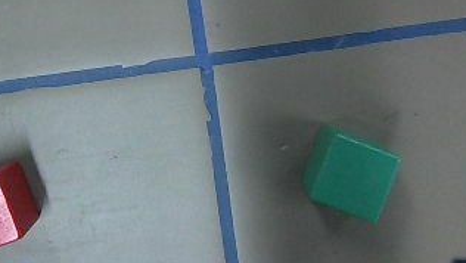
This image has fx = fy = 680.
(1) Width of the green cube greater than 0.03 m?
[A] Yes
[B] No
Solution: A
